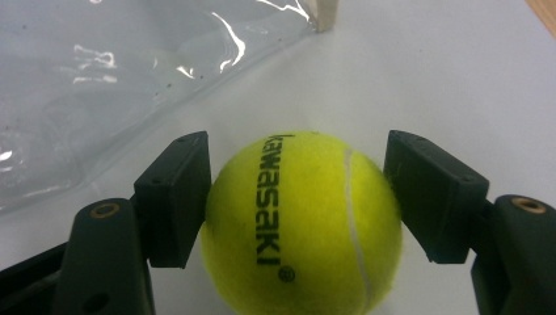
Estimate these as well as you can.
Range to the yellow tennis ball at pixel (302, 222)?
Somewhere near 7.2 cm.
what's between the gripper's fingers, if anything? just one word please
ball
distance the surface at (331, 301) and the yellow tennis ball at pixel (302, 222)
The distance is about 2.1 cm.
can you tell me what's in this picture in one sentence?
a yellow-green tennis ball sits between two dark gripper fingers over a white surface, with some clear plastic at the upper left.
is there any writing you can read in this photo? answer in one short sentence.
yes, it says "kawasaki" in dark letters.
